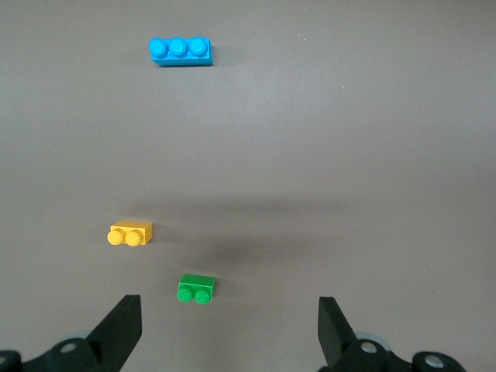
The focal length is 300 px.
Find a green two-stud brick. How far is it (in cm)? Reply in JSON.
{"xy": [197, 290], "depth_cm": 54.4}
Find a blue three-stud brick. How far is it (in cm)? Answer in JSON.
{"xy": [180, 52], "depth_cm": 47.1}
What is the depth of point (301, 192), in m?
0.553
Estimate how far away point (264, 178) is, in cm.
55.0
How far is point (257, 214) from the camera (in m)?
0.561
